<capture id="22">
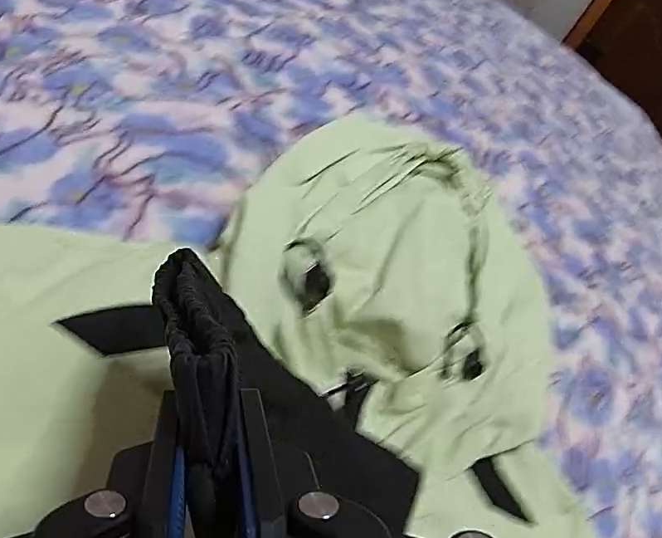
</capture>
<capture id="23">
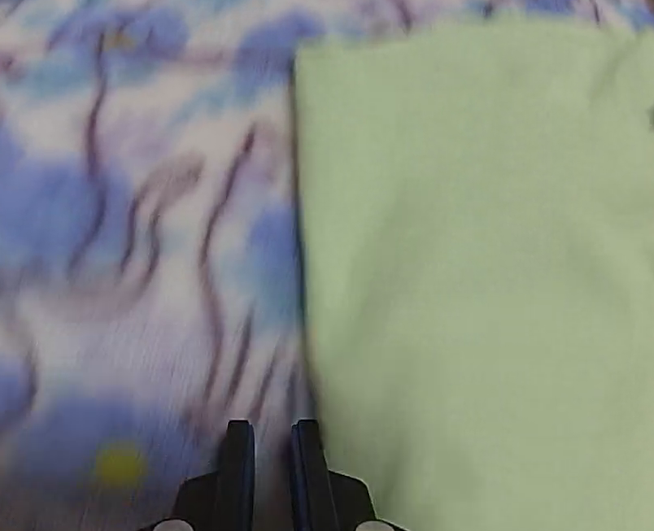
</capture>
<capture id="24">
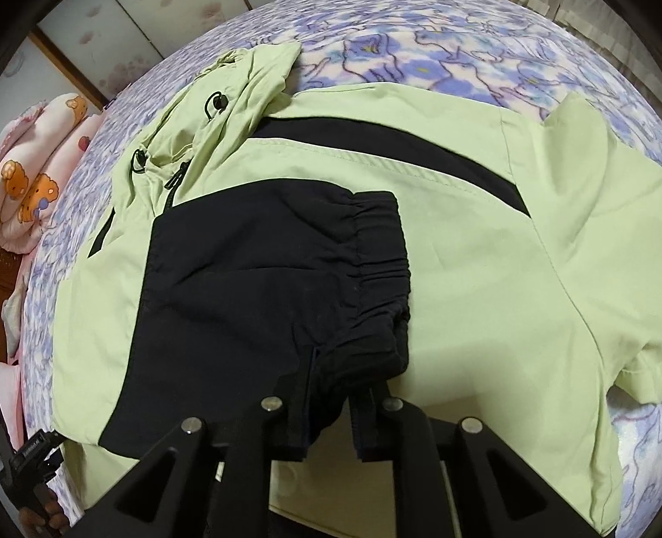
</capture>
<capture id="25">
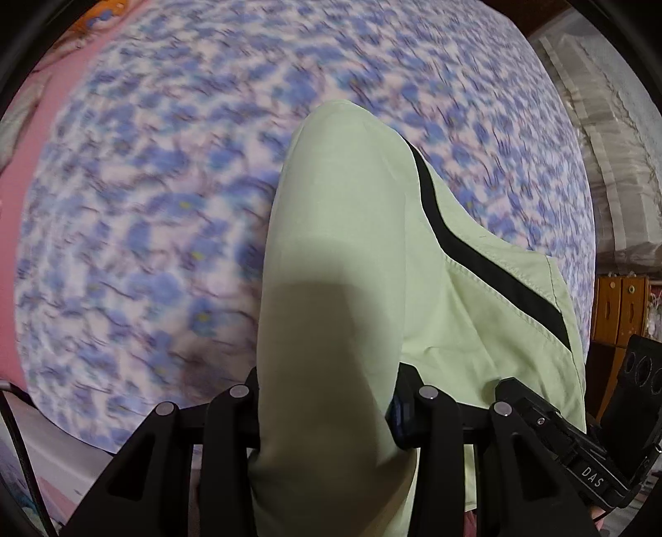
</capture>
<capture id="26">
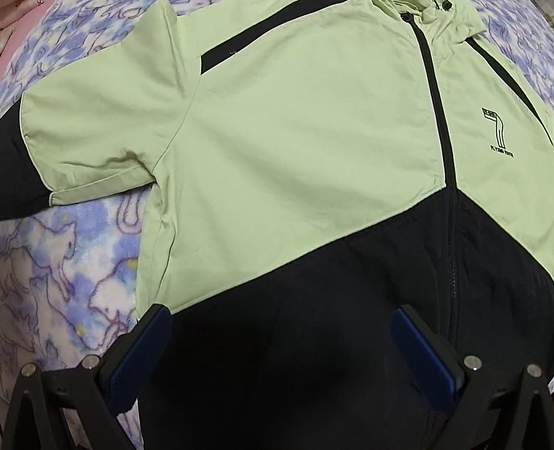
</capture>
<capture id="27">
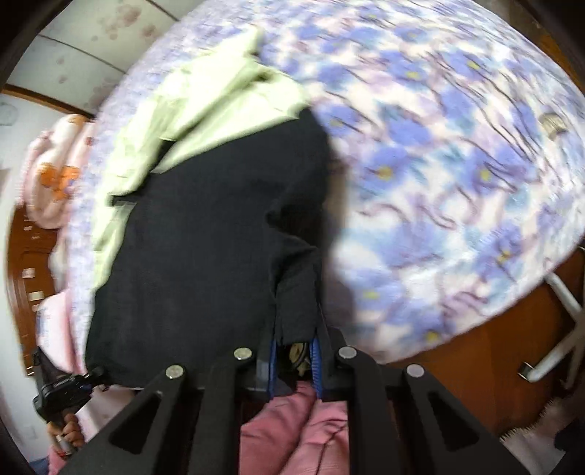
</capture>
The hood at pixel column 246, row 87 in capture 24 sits 8in from the camera.
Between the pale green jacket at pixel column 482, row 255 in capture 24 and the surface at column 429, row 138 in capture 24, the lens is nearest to the pale green jacket at pixel column 482, row 255 in capture 24.
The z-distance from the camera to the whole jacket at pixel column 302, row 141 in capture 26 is 8in.
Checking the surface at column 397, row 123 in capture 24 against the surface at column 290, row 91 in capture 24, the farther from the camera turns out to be the surface at column 290, row 91 in capture 24.
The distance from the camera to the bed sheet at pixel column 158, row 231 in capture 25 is 11in.
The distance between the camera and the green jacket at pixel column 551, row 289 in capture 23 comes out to 6in.
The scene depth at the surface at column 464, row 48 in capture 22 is 29in.
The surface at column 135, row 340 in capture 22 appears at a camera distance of 9in.
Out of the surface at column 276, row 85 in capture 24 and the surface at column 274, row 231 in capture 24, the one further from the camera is the surface at column 276, row 85 in capture 24.
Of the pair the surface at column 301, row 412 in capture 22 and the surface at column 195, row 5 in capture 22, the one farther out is the surface at column 195, row 5 in capture 22.
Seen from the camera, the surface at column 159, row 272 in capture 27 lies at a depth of 10in.
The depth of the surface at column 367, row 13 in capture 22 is 25in.
